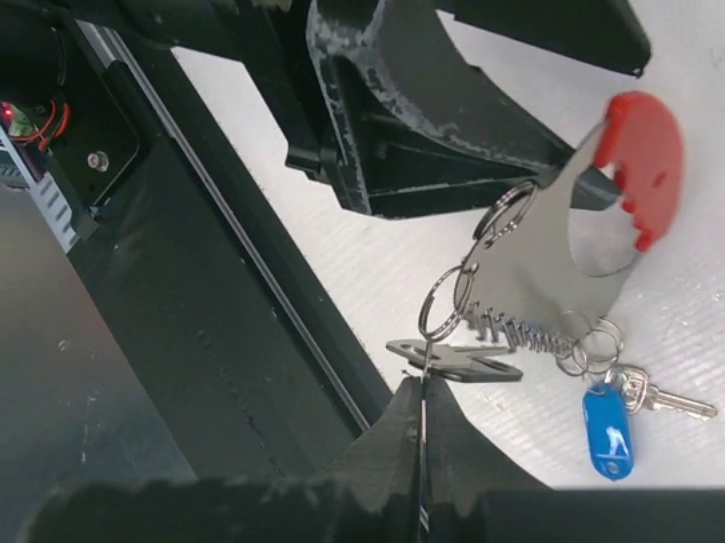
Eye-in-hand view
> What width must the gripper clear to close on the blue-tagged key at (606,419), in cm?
roughly 2.0 centimeters
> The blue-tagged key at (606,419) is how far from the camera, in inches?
roughly 10.0 inches
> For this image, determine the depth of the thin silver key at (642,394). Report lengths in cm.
roughly 25.7 centimeters
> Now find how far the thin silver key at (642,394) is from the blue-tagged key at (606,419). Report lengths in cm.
roughly 2.3 centimeters
